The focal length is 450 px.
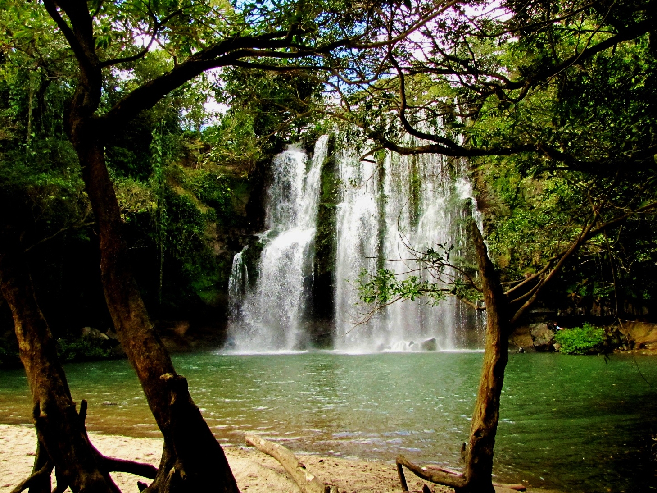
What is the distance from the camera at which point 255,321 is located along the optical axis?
23333mm

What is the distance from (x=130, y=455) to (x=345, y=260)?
1834 cm

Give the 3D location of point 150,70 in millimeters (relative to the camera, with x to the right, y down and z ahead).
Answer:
(-7185, -7084, 18291)

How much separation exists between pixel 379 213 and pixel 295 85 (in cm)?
1820

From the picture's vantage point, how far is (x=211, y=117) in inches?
290

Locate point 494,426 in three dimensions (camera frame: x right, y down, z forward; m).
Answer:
(1.22, 1.32, 3.33)

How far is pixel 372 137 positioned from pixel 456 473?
3.64 m

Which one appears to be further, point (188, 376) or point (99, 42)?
point (188, 376)

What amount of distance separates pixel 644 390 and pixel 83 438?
10.7 metres

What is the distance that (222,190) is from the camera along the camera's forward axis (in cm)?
2415

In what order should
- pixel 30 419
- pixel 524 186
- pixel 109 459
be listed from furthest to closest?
1. pixel 524 186
2. pixel 30 419
3. pixel 109 459

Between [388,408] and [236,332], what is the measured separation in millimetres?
16068

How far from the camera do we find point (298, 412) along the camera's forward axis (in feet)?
26.9

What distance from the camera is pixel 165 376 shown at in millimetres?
2839

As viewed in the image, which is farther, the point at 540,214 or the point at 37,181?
the point at 37,181

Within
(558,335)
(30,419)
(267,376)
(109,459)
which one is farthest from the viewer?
(558,335)

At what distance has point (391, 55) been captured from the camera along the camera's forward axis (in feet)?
14.5

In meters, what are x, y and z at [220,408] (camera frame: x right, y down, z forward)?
(-2.07, 3.09, 8.67)

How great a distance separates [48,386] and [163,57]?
16050mm

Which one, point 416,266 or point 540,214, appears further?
point 416,266

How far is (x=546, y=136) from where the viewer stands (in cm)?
446

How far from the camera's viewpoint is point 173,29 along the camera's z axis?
4.75 m

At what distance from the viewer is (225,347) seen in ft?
75.7
